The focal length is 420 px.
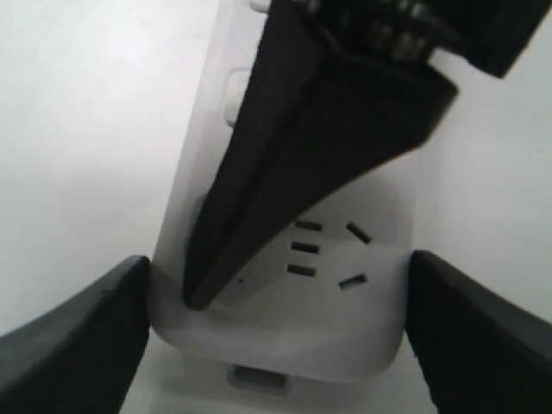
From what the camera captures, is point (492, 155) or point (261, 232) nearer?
point (261, 232)

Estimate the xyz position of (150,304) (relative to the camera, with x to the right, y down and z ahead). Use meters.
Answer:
(-0.032, 0.031, 0.111)

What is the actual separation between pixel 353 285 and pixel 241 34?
83 millimetres

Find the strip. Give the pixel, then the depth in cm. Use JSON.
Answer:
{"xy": [285, 320], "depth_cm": 10.9}

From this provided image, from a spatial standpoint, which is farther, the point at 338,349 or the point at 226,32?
the point at 226,32

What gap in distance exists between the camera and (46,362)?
0.222ft

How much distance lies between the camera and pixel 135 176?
0.151 metres

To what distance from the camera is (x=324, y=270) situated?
113mm

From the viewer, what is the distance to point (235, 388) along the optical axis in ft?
0.430

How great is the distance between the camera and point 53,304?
138mm

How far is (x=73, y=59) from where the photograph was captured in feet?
0.537

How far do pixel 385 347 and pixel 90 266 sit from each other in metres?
0.096

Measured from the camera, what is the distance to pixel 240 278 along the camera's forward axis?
0.111m

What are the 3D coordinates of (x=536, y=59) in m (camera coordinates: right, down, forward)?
(0.104, -0.051, 0.170)

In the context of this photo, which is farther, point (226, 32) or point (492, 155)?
point (492, 155)

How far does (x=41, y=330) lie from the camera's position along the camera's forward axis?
0.255ft

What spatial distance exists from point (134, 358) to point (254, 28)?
100 mm

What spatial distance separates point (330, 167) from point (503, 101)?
5.16 inches
